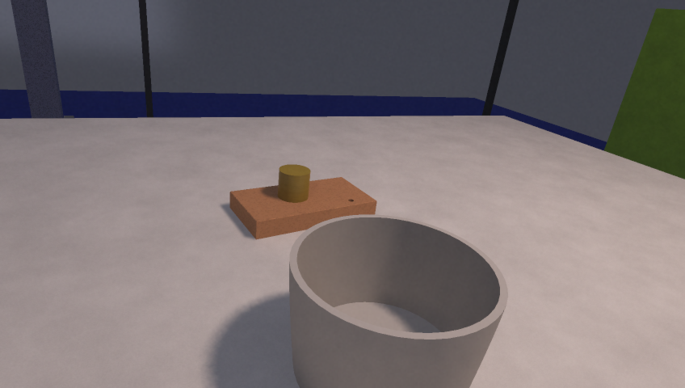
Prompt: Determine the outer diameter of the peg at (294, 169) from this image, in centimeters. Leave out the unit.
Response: 3.2

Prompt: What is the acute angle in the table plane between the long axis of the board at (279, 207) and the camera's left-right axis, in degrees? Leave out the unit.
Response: 32

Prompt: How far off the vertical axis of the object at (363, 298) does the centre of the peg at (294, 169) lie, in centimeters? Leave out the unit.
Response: 21.3

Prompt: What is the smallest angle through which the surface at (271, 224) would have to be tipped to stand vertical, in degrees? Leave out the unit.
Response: 1

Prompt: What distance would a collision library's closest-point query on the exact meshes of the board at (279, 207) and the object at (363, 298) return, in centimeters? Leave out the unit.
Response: 11.3

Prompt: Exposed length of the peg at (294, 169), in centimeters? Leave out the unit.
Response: 2.9

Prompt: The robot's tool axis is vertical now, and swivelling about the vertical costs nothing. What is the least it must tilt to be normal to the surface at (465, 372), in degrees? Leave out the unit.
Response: 85

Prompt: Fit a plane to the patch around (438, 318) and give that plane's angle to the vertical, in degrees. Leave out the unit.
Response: 6

